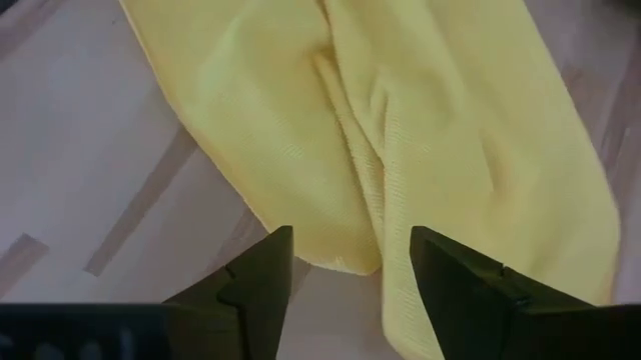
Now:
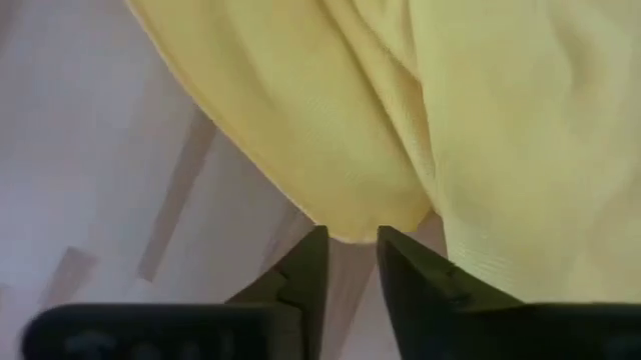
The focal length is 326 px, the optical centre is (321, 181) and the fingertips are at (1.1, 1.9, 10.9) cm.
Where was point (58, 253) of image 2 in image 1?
[11, 238]
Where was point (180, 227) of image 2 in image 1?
[140, 228]
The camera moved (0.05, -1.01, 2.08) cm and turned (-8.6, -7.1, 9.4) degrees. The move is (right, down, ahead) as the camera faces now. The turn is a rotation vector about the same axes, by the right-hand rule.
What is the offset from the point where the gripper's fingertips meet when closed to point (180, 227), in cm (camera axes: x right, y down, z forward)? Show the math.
Same point in image 1: (140, 228)
Lens distortion: small
Without the rotation = (140, 228) rotated by (8.6, 7.1, -9.4) degrees = (197, 201)
Disparity in y = 201 - 227 = -26 px
Pixels from centre = 201 - 181 = 20 px
Depth = (focal length * move down - pixels from centre * move ahead) / disparity = (326 * (-1.01) - 20 * 2.08) / (-26) = (-329.26 - 41.6) / (-26) = -370.86 / (-26) = 14.3 cm
Right of the camera = (x - centre x) * depth / focal length = (180 - 321) * 14.3 / 326 = -6.2 cm
Down from the camera = (y - centre y) * depth / focal length = (227 - 181) * 14.3 / 326 = 2.0 cm
Offset = (right, down, depth) - fingertips = (-6.2, 2.0, 14.3) - (1.1, 1.9, 10.9) = (-7.3, 0.1, 3.4) cm
If I closed now, would that point be between the fingertips? no
